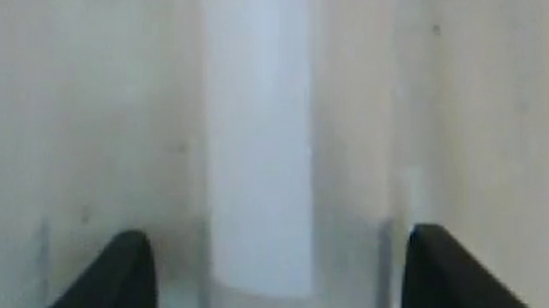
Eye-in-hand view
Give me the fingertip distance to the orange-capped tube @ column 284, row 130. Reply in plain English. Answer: The fingertips are 27 mm from the orange-capped tube @ column 284, row 130.
